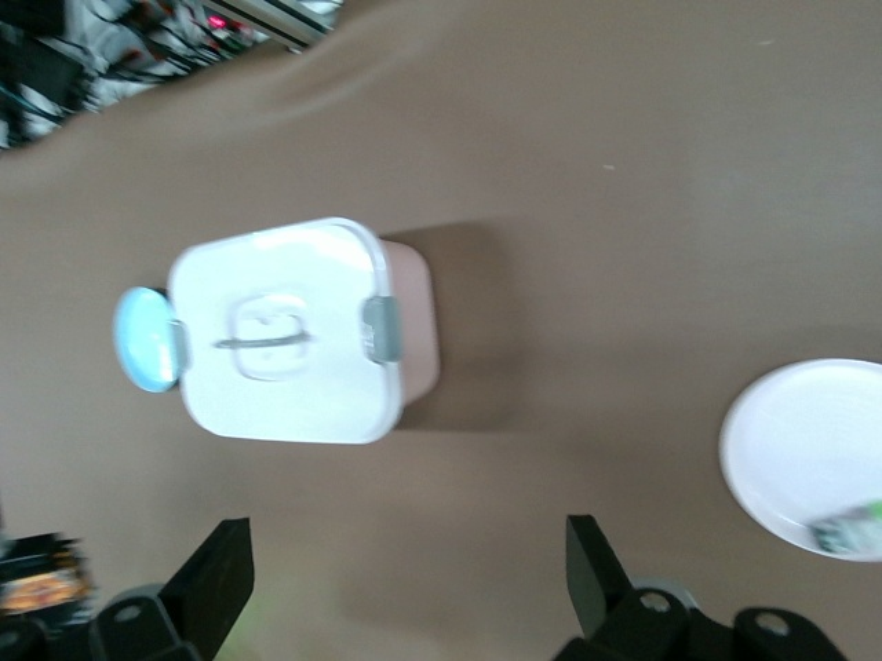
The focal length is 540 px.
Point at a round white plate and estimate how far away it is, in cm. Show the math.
Pixel: (801, 448)
Endpoints: (801, 362), (801, 547)
Size in the image = 547 - 362 = 185 px
Actual size ≈ 17.5 cm
Depth = focal length × actual size / size in the image = 540 × 17.5 / 185 = 51.1 cm
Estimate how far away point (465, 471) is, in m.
0.676
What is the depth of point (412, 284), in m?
0.605
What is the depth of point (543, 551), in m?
0.637
